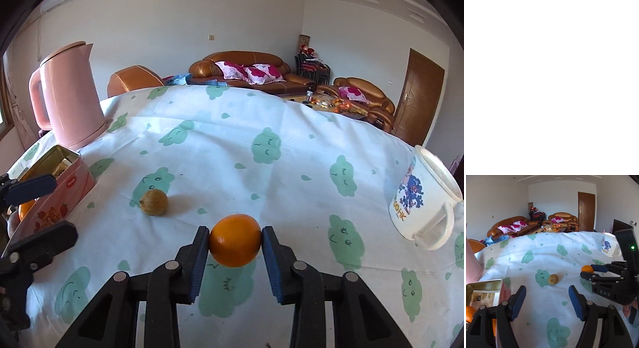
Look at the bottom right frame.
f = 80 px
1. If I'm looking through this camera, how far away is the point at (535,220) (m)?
3.535 m
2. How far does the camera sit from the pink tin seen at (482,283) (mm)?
150 mm
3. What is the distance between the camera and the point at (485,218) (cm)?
158.8 cm
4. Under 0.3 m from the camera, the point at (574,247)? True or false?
False
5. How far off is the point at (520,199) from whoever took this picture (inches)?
111.8 in
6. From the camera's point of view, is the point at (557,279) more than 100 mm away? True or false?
True
